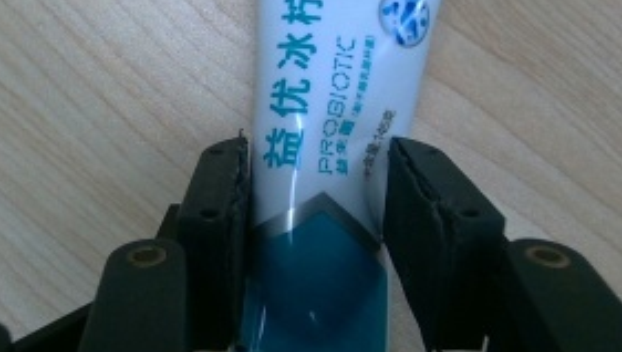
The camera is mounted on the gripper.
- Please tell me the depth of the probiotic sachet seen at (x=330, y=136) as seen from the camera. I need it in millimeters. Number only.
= 86
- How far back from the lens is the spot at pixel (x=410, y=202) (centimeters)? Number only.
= 8.1
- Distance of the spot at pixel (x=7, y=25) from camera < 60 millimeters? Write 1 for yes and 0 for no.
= 0
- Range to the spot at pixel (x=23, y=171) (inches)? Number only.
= 4.2
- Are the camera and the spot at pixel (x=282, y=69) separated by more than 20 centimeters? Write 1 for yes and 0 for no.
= 0
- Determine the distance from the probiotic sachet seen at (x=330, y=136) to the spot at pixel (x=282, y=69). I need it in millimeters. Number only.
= 15
